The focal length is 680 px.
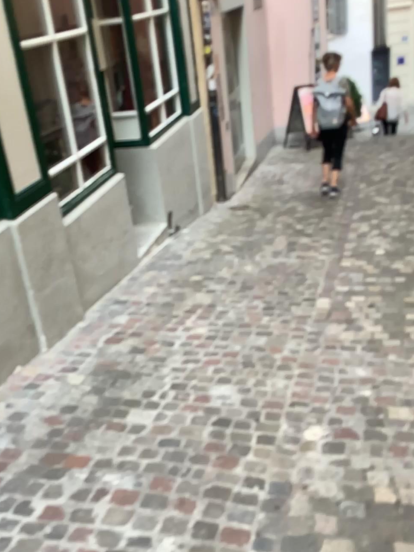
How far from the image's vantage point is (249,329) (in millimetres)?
3926

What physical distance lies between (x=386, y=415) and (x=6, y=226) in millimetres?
2041

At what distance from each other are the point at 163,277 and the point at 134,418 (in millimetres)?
2039

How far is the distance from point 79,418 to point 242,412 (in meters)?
0.74

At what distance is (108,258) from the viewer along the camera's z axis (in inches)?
188

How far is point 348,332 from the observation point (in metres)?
3.79

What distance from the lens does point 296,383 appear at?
3.25 m

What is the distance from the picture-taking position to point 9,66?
3.42m

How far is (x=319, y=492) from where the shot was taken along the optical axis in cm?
242

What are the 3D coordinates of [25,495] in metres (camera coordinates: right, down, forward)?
(-0.67, 0.81, 2.46)

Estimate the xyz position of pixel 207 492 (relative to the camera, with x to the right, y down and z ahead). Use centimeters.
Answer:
(0, 79, 245)

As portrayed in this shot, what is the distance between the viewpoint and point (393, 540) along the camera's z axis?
2.14 meters

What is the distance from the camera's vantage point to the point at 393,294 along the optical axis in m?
4.32

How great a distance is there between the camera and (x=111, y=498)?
2.43m

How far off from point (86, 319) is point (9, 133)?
1.28 meters

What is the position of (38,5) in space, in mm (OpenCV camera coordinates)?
(-1019, -1628, 4088)
